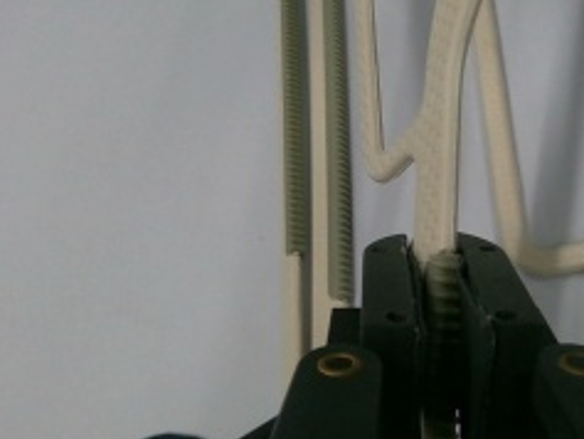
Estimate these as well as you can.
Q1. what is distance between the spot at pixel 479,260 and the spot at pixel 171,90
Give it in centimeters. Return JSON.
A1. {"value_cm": 17.6}

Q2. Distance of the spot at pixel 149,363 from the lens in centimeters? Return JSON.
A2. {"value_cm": 19.3}

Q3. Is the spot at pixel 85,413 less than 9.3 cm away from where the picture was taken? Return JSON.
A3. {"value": false}

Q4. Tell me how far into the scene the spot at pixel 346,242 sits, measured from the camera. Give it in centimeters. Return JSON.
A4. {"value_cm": 16.0}

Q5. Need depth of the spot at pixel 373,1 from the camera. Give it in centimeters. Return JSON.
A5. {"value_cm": 18.5}

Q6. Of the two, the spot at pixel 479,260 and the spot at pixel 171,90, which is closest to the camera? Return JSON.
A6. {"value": "spot at pixel 479,260"}

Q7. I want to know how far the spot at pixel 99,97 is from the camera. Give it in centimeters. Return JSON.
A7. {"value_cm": 26.4}

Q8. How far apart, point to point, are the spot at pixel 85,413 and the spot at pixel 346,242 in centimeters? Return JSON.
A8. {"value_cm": 11.9}

